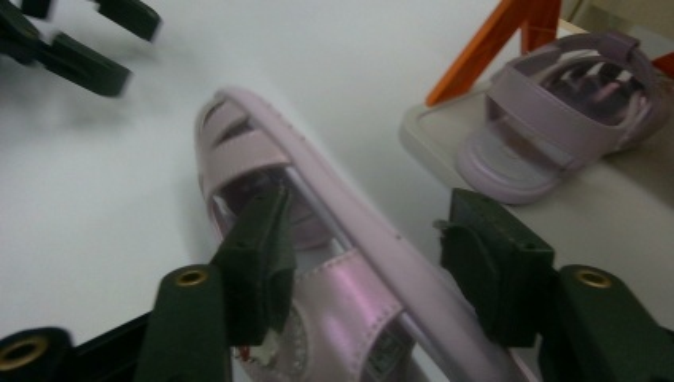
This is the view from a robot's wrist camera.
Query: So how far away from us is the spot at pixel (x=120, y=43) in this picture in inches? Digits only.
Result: 11.2
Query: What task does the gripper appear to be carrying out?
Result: Picking up or placing footwear
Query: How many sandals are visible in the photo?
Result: Two
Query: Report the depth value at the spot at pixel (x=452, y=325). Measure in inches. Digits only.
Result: 3.2
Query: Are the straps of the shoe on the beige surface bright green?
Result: No, they are pale pinkish-purple.
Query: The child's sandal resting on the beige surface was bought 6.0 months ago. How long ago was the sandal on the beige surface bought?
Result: The sandal on the beige surface was bought 6.0 months ago.
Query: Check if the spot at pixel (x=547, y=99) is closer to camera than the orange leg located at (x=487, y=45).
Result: Yes.
